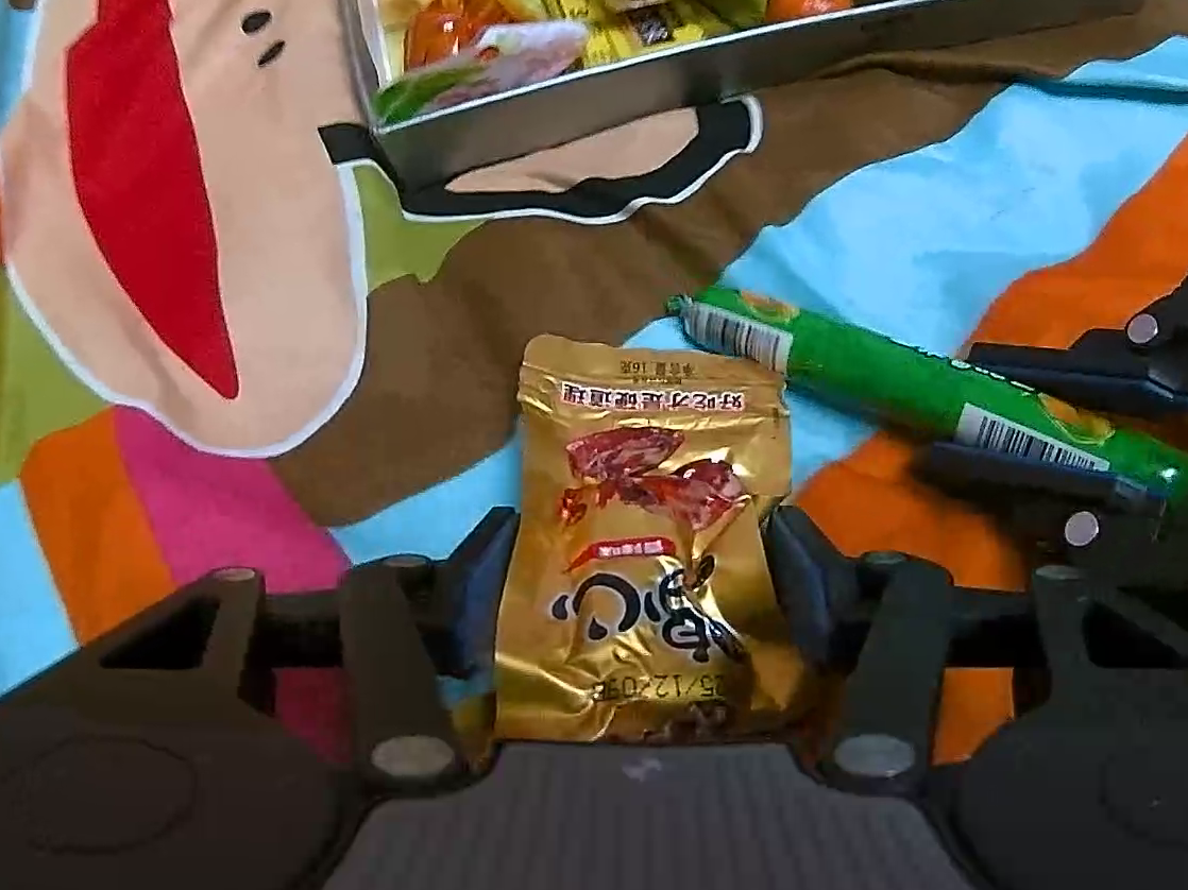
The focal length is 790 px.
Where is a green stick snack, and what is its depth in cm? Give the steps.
Pixel: (955, 401)
Endpoints: (926, 432), (950, 359)
Span in the image = √((950 - 926)² + (432 - 359)²) = 77 px
Actual span ≈ 1.7 cm
Distance = focal length × actual span / span in the image = 790 × 1.7 / 77 = 17.4 cm
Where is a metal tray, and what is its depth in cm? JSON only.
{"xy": [429, 147], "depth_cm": 24.6}
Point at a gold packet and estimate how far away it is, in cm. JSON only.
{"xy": [642, 621], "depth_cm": 12.7}
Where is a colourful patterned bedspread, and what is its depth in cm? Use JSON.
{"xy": [122, 320], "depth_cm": 20.5}
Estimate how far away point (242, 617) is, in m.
0.08
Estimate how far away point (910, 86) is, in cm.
26.2
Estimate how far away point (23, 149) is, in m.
0.22
